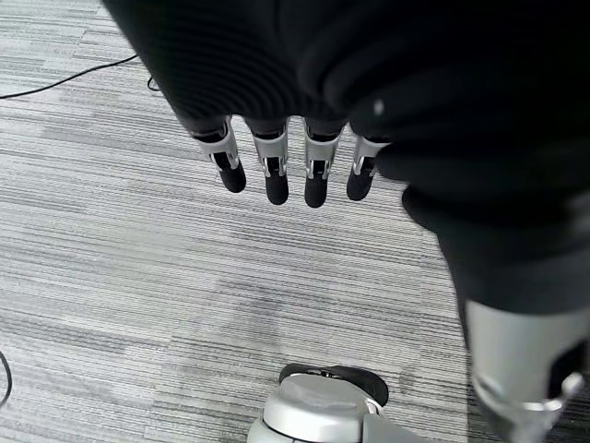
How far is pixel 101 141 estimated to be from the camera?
694mm

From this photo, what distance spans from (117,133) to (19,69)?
385mm

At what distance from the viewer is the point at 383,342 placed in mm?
547

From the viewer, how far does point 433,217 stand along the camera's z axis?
7.7 cm

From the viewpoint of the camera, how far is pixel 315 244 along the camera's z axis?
0.600 m

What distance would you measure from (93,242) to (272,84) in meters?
0.689

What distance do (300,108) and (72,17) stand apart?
3.861ft

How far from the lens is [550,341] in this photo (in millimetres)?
78

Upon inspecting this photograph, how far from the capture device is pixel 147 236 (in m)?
0.607

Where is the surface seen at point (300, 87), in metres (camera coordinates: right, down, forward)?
(0.000, -0.037, 0.070)

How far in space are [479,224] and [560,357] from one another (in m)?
0.050

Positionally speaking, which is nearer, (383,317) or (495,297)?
(495,297)

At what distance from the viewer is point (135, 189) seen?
2.125ft

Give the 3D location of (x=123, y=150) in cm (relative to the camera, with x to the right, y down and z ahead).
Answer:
(-41.9, -20.7, 68.3)

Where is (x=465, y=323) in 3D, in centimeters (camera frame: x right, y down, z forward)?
(5.4, 2.8, 9.5)

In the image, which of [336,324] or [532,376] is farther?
[336,324]

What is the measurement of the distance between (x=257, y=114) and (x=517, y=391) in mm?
119

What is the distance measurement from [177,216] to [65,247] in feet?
0.778

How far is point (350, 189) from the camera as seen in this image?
15.9 centimetres

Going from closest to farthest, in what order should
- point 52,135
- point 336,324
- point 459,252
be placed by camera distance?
point 459,252 → point 336,324 → point 52,135

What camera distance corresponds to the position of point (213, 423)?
0.502 meters

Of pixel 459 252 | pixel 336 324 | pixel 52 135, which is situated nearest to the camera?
pixel 459 252
